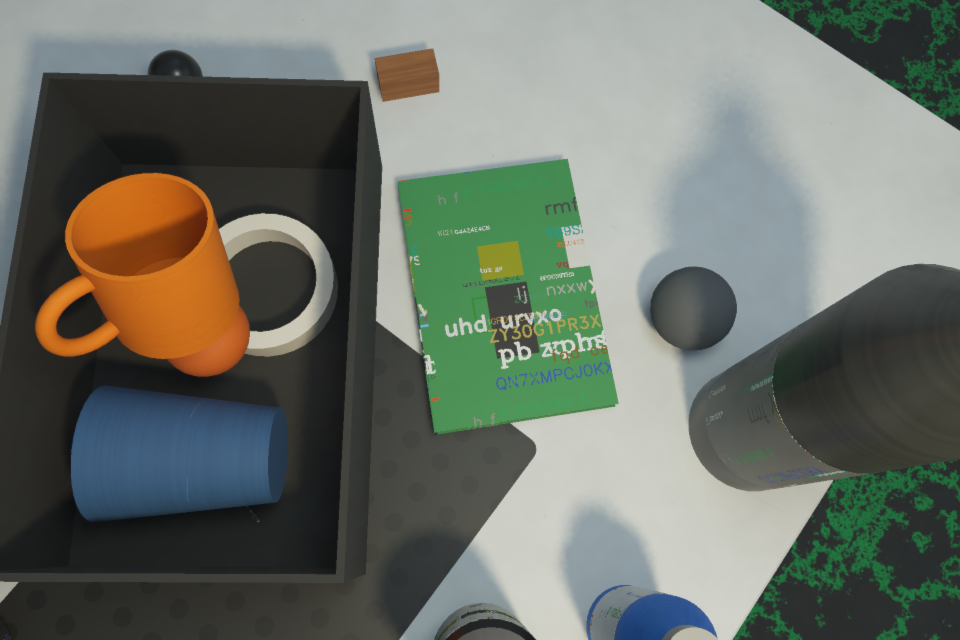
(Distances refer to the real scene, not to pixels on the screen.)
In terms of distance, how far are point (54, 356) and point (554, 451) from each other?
1.098 ft

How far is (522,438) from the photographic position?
0.570 m

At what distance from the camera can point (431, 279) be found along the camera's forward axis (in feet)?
1.918

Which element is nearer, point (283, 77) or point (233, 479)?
point (233, 479)

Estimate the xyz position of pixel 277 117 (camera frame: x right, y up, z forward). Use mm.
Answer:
(-136, 136, 541)

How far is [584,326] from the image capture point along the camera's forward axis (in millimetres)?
580

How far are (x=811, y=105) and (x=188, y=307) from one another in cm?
50.4

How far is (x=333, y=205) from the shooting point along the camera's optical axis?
60.8 cm

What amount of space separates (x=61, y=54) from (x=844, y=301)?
599mm

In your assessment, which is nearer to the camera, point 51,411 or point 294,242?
point 51,411

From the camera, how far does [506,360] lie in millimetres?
571

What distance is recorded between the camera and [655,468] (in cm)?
56.8

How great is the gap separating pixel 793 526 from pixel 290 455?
0.353 meters

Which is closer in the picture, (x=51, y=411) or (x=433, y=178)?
(x=51, y=411)

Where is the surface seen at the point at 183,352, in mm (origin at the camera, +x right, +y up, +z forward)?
(-176, -19, 478)

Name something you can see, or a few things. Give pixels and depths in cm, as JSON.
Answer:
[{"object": "book", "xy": [504, 296], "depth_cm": 58.4}, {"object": "mug", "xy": [144, 243], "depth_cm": 49.7}]

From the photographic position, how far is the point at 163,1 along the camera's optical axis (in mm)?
652

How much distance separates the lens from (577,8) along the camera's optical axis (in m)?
0.666
